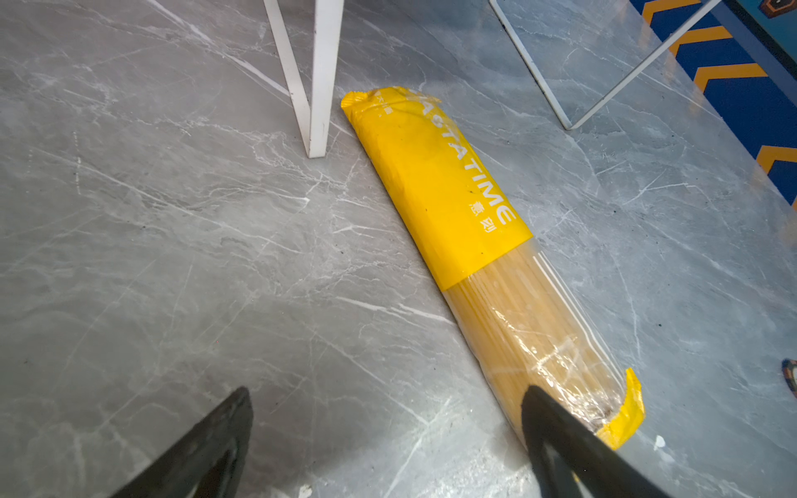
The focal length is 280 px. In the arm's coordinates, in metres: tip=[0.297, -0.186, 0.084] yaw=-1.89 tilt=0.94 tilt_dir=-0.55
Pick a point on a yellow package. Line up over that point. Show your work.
Yellow package: at (527, 330)
Where the gripper would land: (353, 395)
Gap right in the image ≈ 0.099 m
Gap up in the image ≈ 0.033 m
Image right, in the arm's axes = (cos(yaw), sin(yaw)) = (cos(-1.89), sin(-1.89)) = (-0.314, -0.949)
Image up, in the arm's axes = (-sin(yaw), cos(yaw)) = (0.949, -0.314)
Move = gap right × image right + gap up × image up = 0.099 × (-0.314, -0.949) + 0.033 × (0.949, -0.314) = (0.000, -0.104) m
New position = tip + move = (0.297, -0.186) + (0.000, -0.104) = (0.297, -0.290) m
Distance to move = √(0.000² + (-0.104)²) = 0.104 m
Lined up before the move (within 0.02 m)? 0.104 ≥ 0.02, so no
